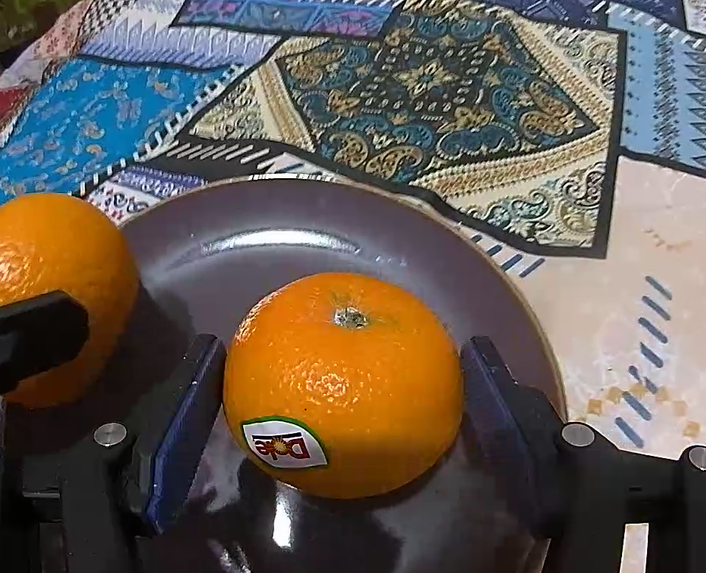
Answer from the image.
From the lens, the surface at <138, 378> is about 16 centimetres away.
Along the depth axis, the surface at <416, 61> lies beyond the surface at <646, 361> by 11 centimetres.
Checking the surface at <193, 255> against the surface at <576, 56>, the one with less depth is the surface at <193, 255>.
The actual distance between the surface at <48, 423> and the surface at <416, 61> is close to 27 centimetres.
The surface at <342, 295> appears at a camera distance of 11 centimetres.
